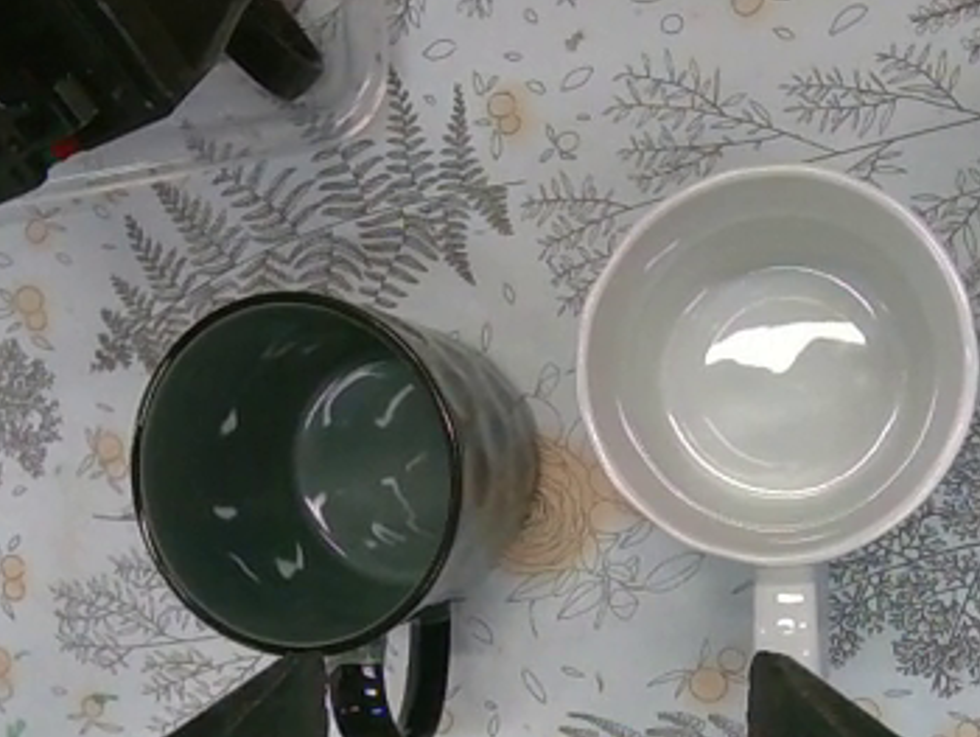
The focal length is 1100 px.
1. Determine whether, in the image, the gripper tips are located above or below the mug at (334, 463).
In the image, the gripper tips are below the mug at (334, 463).
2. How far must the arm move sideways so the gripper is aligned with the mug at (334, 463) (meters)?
0.067 meters left to line up with the mug at (334, 463).
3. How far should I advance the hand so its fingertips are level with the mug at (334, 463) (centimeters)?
The mug at (334, 463): 16.3 centimeters.
